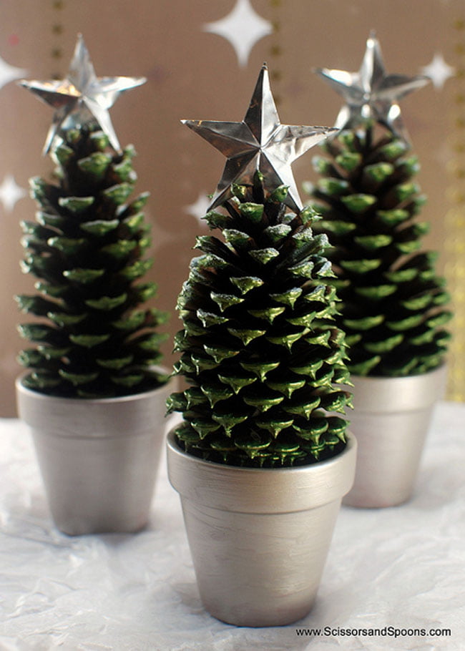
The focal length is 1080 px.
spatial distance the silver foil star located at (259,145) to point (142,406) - 0.138 meters
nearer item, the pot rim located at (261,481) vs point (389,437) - the pot rim located at (261,481)
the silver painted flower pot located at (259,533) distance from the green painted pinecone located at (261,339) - 0.073 meters
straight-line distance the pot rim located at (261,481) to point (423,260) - 0.177 meters
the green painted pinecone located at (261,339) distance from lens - 0.412 meters
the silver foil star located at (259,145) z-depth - 0.413 meters
